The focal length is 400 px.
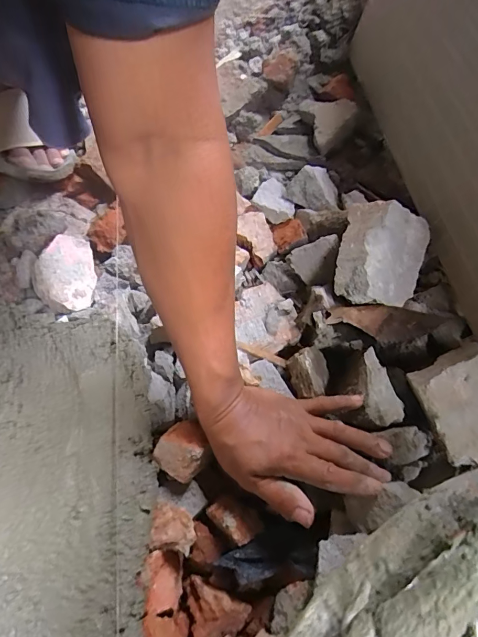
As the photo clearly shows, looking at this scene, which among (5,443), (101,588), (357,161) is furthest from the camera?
(357,161)

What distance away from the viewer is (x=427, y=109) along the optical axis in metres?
0.48

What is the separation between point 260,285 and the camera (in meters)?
0.47

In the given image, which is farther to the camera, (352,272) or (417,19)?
(417,19)

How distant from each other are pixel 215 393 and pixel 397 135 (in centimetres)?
42.0

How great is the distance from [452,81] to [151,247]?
1.319ft

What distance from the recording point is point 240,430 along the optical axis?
338mm

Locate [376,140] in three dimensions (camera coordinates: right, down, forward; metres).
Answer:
(0.197, -0.256, 0.582)

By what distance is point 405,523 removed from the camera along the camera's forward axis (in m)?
0.15

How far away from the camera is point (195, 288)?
0.929 ft

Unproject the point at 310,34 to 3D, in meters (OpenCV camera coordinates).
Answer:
(0.114, -0.453, 0.644)

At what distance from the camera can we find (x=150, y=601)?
1.068 ft

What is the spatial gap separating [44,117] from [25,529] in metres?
0.32

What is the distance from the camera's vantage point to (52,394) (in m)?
0.37

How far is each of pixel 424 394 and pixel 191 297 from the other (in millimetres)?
219

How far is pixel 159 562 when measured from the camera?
0.34 metres

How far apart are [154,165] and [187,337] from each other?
127 millimetres

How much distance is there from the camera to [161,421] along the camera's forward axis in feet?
1.30

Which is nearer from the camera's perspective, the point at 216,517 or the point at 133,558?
the point at 133,558

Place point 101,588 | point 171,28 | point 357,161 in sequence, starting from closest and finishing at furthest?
point 171,28
point 101,588
point 357,161

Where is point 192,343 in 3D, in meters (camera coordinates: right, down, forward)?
(-0.036, 0.020, 0.312)

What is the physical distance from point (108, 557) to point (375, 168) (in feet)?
1.84
